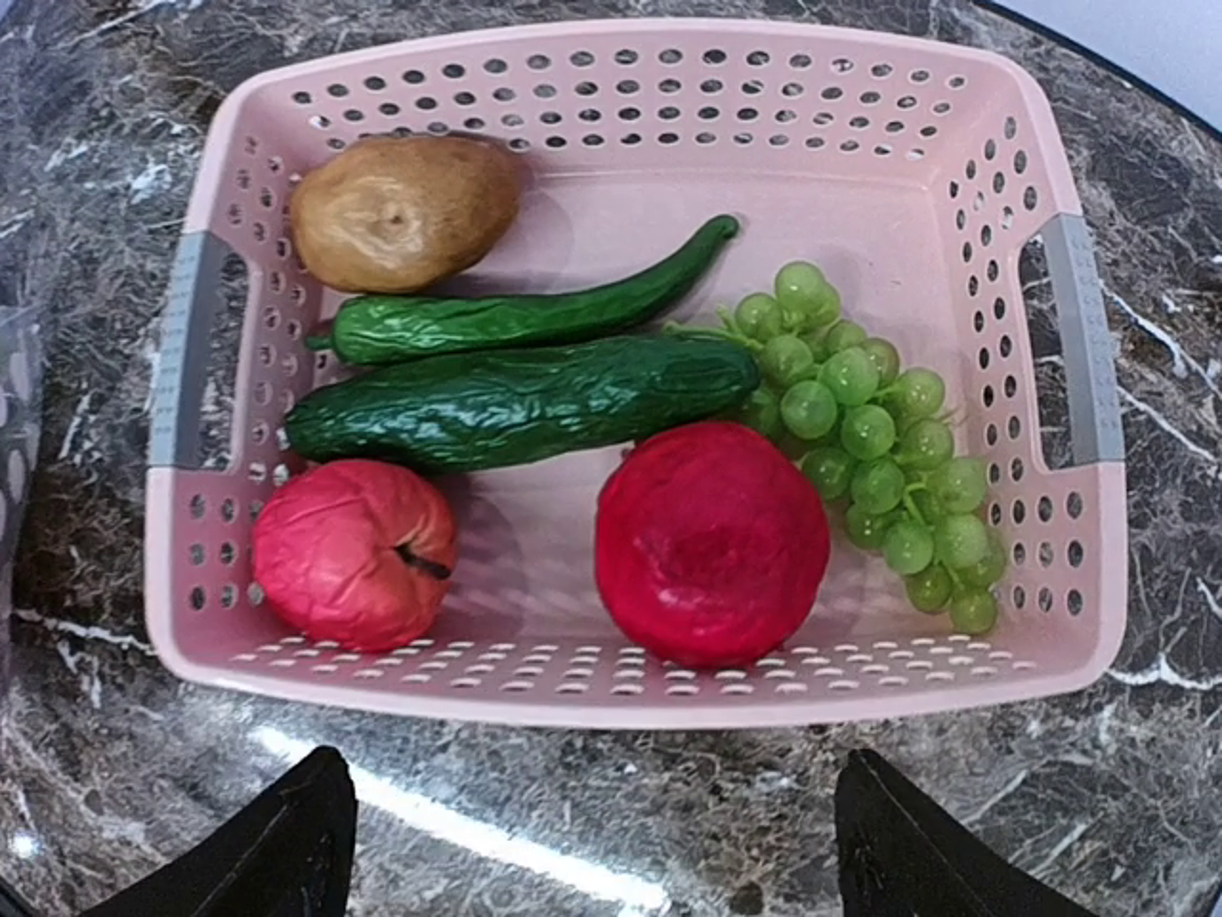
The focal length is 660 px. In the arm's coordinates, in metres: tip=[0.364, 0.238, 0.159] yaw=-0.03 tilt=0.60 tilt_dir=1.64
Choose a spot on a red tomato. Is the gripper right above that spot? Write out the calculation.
Red tomato: pixel (354, 539)
Where the gripper would land: (613, 704)
Offset right in the image ≈ -0.075 m
Offset up in the image ≈ 0.042 m
Image right, in the arm's axes = (cos(yaw), sin(yaw)) = (cos(-0.03), sin(-0.03)) = (1.000, -0.030)
Image up, in the arm's axes = (-sin(yaw), cos(yaw)) = (0.030, 1.000)
Move = offset right × image right + offset up × image up = -0.075 × (1.000, -0.030) + 0.042 × (0.030, 1.000) = (-0.074, 0.044) m
New position = tip + move = (0.364, 0.238) + (-0.074, 0.044) = (0.290, 0.282) m
Distance to move = √((-0.074)² + 0.044²) = 0.086 m
Lined up (within 0.02 m)? 0.086 ≥ 0.02, so no
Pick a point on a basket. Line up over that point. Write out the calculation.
Basket: pixel (902, 163)
Where the gripper would land: (613, 704)
Offset right in the image ≈ 0.120 m
Offset up in the image ≈ 0.194 m
Image right, in the arm's axes = (cos(yaw), sin(yaw)) = (cos(-0.03), sin(-0.03)) = (1.000, -0.030)
Image up, in the arm's axes = (-sin(yaw), cos(yaw)) = (0.030, 1.000)
Move = offset right × image right + offset up × image up = 0.120 × (1.000, -0.030) + 0.194 × (0.030, 1.000) = (0.126, 0.190) m
New position = tip + move = (0.364, 0.238) + (0.126, 0.190) = (0.490, 0.428) m
Distance to move = √(0.126² + 0.190²) = 0.228 m
Lined up before the move (within 0.02 m)? 0.228 ≥ 0.02, so no
